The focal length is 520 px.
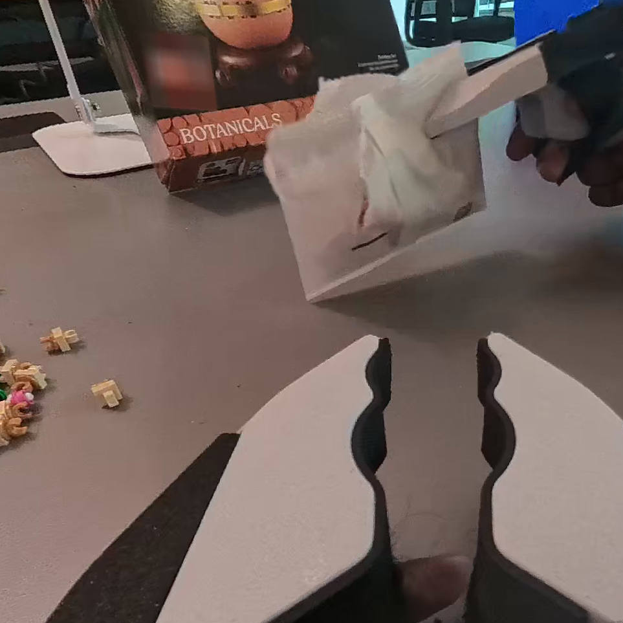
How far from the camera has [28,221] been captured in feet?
1.311

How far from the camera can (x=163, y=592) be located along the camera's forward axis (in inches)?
2.75

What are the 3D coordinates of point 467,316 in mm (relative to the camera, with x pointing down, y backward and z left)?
(4, -240, -77)

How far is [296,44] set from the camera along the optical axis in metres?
0.391

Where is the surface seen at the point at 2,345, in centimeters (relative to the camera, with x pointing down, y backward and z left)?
(2.0, -27.2, 13.0)

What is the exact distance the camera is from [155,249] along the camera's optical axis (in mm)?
342

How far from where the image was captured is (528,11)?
1.893 ft

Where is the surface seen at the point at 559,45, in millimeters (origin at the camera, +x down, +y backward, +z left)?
(-107, -210, -104)

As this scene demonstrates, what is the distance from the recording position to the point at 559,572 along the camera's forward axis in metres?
0.059

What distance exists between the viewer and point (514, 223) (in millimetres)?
319

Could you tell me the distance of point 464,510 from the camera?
0.495 feet

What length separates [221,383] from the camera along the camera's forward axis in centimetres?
22.5
